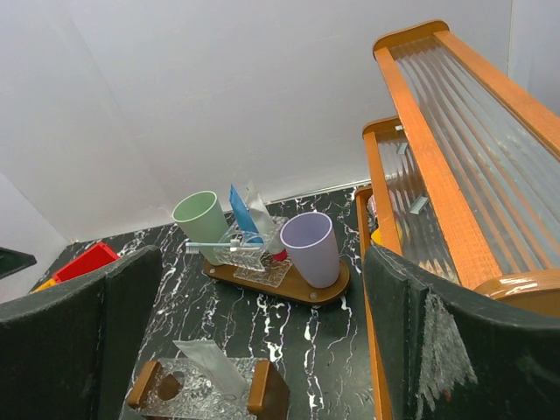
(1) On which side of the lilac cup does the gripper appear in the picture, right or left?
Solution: left
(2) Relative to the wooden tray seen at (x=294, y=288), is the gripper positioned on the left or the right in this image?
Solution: left
